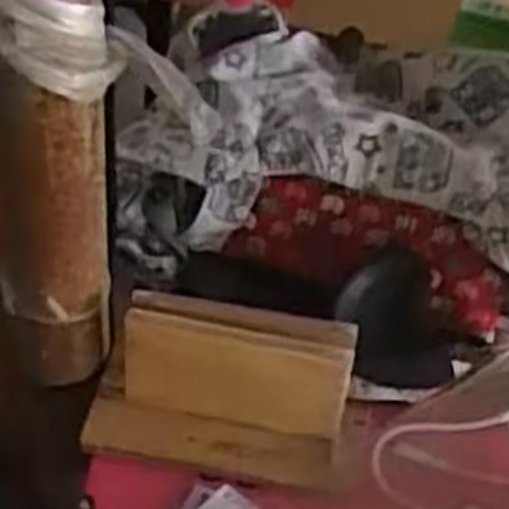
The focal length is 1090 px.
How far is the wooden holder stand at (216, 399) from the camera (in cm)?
62.2
